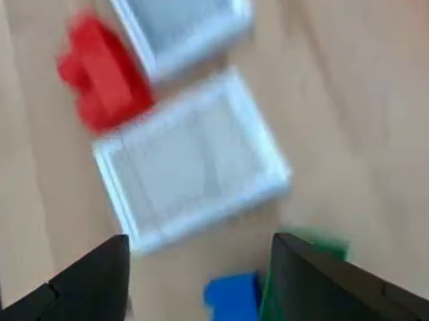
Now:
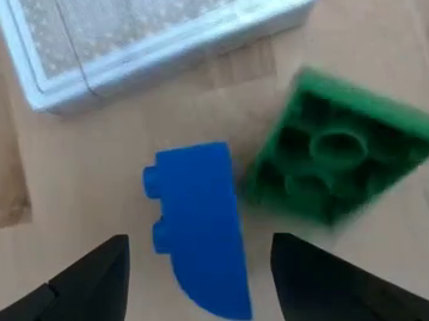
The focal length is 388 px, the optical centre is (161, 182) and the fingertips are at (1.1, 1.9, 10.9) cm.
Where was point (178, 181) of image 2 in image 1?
[225, 297]
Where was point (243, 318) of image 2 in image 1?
out of view
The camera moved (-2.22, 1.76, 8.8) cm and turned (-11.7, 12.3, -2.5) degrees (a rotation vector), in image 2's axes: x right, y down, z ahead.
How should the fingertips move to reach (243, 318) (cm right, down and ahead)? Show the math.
In image 1: out of view, so can't triangulate
Estimated depth: about 10.2 cm
Right of the camera = (x - centre x) * depth / focal length = (243 - 161) * 10.2 / 388 = 2.2 cm
Down from the camera = (y - centre y) * depth / focal length = (318 - 182) * 10.2 / 388 = 3.6 cm
Offset = (right, down, depth) - fingertips = (2.2, 3.6, 10.2) - (1.1, 1.9, 10.9) = (1.1, 1.7, -0.7) cm
Between the fingers? maybe
